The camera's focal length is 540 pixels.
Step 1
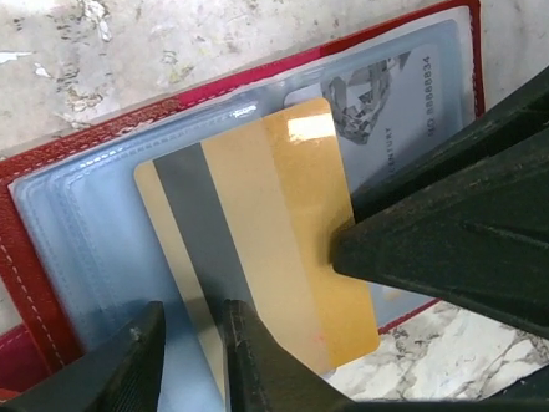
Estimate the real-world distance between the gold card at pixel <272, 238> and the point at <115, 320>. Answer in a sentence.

As the crow flies, the gold card at pixel <272, 238> to the point at <115, 320> is 5 centimetres.

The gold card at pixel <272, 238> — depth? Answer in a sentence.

Judging by eye, the gold card at pixel <272, 238> is 15 centimetres from the camera.

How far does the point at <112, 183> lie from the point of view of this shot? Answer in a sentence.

The point at <112, 183> appears at a camera distance of 13 centimetres.

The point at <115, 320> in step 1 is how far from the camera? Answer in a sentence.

Along the camera's viewing axis, the point at <115, 320> in step 1 is 14 centimetres out.

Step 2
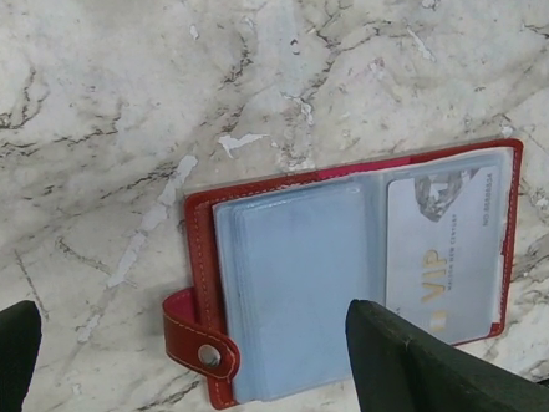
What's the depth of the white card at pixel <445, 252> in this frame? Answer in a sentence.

Relative to the camera, the white card at pixel <445, 252> sits at a depth of 26 centimetres.

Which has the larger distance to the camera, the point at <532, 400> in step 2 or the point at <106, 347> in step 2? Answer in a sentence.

Between the point at <106, 347> in step 2 and the point at <532, 400> in step 2, the one that lies farther from the camera is the point at <106, 347> in step 2.

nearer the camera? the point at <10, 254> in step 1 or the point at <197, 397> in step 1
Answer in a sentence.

Checking the point at <10, 254> in step 1 against the point at <197, 397> in step 1, the one with less depth is the point at <10, 254> in step 1.

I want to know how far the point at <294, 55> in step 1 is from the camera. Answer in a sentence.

The picture puts the point at <294, 55> in step 1 at a depth of 16 centimetres.

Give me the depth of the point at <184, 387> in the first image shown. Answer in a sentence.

In camera coordinates, the point at <184, 387> in the first image shown has a depth of 15 centimetres.

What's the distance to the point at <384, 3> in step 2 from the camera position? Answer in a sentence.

The camera is separated from the point at <384, 3> in step 2 by 23 centimetres.

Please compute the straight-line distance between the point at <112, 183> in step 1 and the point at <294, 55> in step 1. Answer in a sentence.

The distance from the point at <112, 183> in step 1 to the point at <294, 55> in step 1 is 6 centimetres.

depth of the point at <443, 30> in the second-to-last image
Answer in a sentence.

In camera coordinates, the point at <443, 30> in the second-to-last image has a depth of 17 centimetres.

